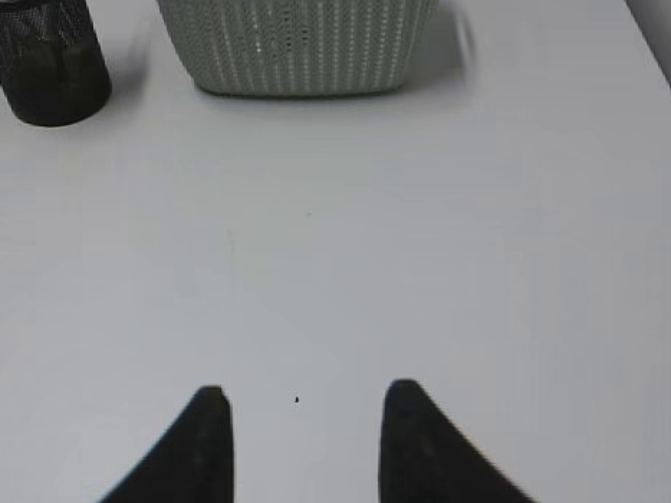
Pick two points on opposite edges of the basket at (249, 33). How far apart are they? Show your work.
True size ≈ 17.2 cm
Edges: (171, 35), (421, 35)
Size in pixels = 421 - 171 = 250 px
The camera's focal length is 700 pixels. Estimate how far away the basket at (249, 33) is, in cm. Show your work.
Distance from the camera = focal length * true size / size in pixels = 700 * 17.2 / 250 = 48.2 cm
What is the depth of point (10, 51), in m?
0.471
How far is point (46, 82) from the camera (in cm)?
48.9
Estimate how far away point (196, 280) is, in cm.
42.5
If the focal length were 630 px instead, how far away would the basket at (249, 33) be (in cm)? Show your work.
Distance from the camera = focal length * true size / size in pixels = 630 * 17.2 / 250 = 43.3 cm
